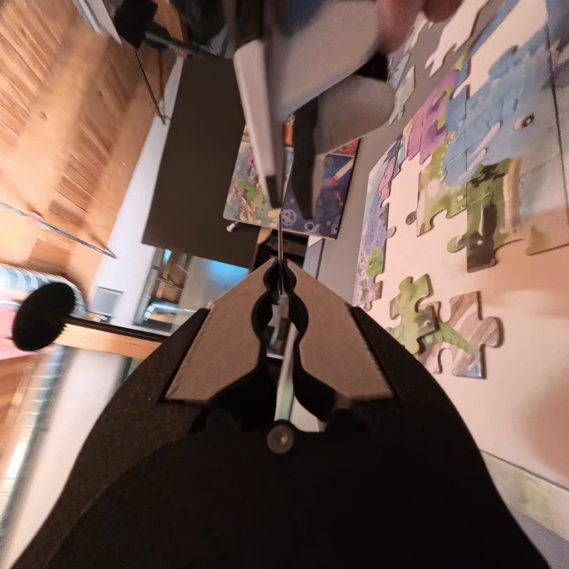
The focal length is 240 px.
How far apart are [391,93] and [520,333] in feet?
0.44

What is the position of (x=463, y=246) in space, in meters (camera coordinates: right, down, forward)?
(0.113, -0.024, 0.151)

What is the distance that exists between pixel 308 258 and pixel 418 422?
578 mm

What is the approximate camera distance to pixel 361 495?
0.04m

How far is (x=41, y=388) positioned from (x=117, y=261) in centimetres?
181.9

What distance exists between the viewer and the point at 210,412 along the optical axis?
6.1 cm

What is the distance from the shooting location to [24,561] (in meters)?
0.04

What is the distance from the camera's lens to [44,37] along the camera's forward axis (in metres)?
2.36

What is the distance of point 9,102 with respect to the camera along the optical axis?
2.25m

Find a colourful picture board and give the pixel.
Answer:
[326,191]

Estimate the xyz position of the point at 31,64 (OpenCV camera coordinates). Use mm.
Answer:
(-2470, -2143, 2328)

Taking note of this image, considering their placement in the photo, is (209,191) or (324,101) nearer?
(324,101)

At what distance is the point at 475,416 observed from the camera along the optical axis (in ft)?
0.39

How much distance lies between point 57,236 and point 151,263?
112.9 centimetres

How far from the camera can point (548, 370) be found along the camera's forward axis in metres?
0.10

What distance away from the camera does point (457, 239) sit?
0.517ft

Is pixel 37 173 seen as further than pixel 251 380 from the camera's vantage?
Yes

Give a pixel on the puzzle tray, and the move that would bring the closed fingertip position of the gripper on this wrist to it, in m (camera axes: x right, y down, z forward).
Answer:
[409,261], offset (0.106, -0.005, 0.050)

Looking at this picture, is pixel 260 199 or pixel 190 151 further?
pixel 190 151
